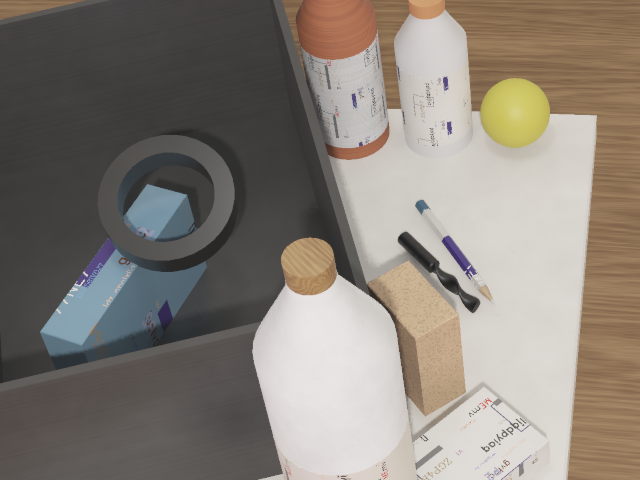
<question>Quick one: depth of the box near (481, 444), in centimeters? Digits only.</question>
<answer>106.9</answer>
<question>Quick one: depth of the pencil near (454, 249), in centimeters? Digits only.</question>
<answer>122.7</answer>
<question>Quick one: depth of the bottle near (332, 375), in centimeters? Digits only.</question>
<answer>85.6</answer>
<question>Quick one: depth of the surface at (32, 465), in centimeters? Digits only.</question>
<answer>104.2</answer>
<question>Quick one: depth of the surface at (235, 66), in centimeters? Digits only.</question>
<answer>132.8</answer>
<question>Quick one: depth of the surface at (349, 62), in centimeters? Digits only.</question>
<answer>124.3</answer>
